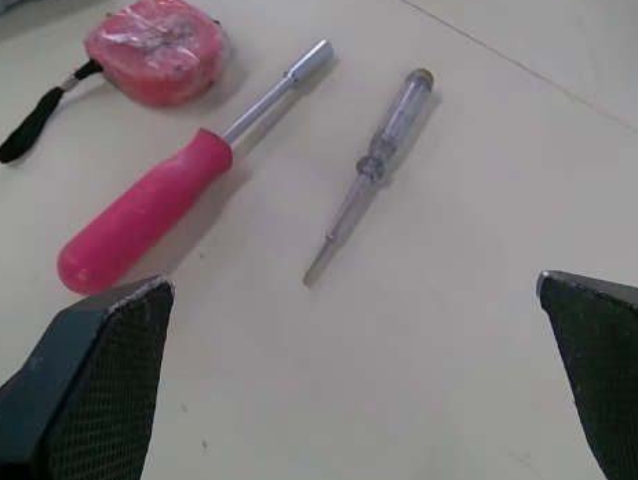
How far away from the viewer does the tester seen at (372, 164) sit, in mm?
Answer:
The tester seen at (372, 164) appears at a camera distance of 245 mm.
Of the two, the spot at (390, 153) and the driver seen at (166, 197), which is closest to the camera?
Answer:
Of the spot at (390, 153) and the driver seen at (166, 197), the camera is closer to the driver seen at (166, 197).
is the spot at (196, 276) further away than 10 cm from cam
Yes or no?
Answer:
yes
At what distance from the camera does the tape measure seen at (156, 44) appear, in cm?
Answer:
From the lens, the tape measure seen at (156, 44) is about 25.7 cm away.
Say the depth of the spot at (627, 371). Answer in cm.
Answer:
The z-distance from the camera to the spot at (627, 371) is 7.4 cm.
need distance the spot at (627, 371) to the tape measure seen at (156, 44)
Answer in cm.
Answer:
Taking depth into account, the spot at (627, 371) and the tape measure seen at (156, 44) are 24.6 cm apart.
